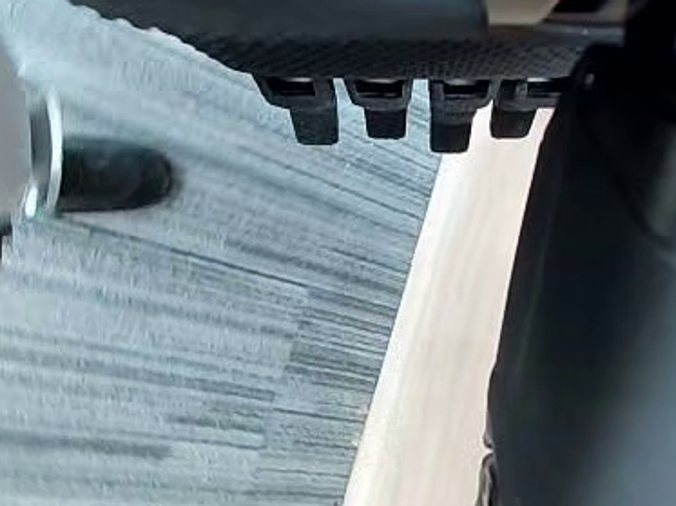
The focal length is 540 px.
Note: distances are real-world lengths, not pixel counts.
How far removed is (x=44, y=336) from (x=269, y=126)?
0.927 ft

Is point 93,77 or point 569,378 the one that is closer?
point 569,378

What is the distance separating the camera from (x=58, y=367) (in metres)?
0.534

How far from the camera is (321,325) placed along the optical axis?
0.622 meters

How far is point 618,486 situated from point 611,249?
0.074 feet

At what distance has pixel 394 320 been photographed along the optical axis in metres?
0.654

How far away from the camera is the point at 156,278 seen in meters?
0.557

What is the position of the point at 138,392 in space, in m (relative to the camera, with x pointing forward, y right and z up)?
(0.559, -0.186, -0.132)

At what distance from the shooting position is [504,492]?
0.198 feet

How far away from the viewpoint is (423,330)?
2.026ft

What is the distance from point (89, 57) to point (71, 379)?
0.291 meters

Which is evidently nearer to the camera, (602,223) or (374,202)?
(602,223)

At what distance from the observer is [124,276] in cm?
54.7

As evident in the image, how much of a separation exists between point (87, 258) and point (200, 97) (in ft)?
0.603

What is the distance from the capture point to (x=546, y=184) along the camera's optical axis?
52mm

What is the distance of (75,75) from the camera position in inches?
20.43

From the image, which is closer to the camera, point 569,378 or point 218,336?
point 569,378

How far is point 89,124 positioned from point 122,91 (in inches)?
1.64

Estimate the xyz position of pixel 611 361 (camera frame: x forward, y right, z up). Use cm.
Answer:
(4.4, 2.4, -0.9)

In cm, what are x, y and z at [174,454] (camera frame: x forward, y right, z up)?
(57.5, -15.7, -19.8)

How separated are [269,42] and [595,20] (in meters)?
0.047
